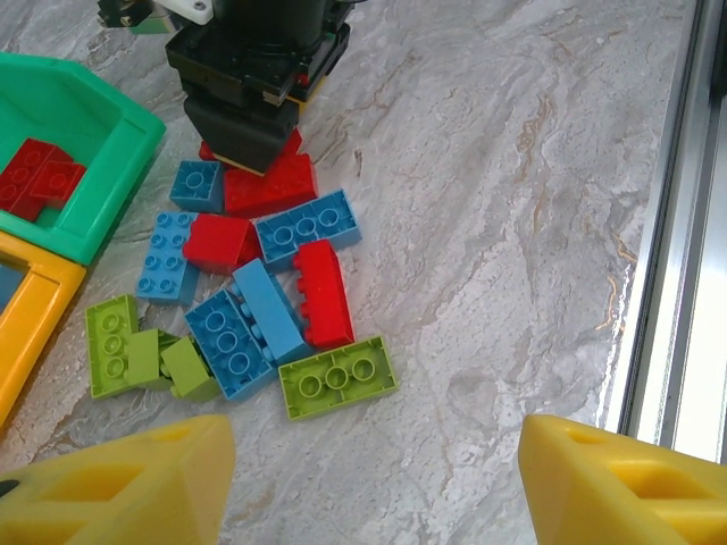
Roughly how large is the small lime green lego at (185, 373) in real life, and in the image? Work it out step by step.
Actual size ≈ 3.8 cm
Edges: (170, 346), (202, 401)
Apparent size = √((202 - 170)² + (401 - 346)²) = 64 px
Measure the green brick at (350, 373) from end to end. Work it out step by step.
Actual size ≈ 6.3 cm
Edges: (284, 394), (390, 362)
Apparent size = √((390 - 284)² + (394 - 362)²) = 111 px
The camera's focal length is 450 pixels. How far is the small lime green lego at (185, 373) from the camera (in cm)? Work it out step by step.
Depth = focal length × actual size / apparent size = 450 × 3.8 / 64 = 26.7 cm
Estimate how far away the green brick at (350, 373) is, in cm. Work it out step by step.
Depth = focal length × actual size / apparent size = 450 × 6.3 / 111 = 25.5 cm
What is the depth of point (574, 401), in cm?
25.1
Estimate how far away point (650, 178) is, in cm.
29.1
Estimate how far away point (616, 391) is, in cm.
25.0
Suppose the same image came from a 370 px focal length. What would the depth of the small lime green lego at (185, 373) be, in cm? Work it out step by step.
Depth = focal length × actual size / apparent size = 370 × 3.8 / 64 = 22.0 cm
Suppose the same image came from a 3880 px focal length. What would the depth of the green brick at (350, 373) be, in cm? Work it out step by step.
Depth = focal length × actual size / apparent size = 3880 × 6.3 / 111 = 220.2 cm
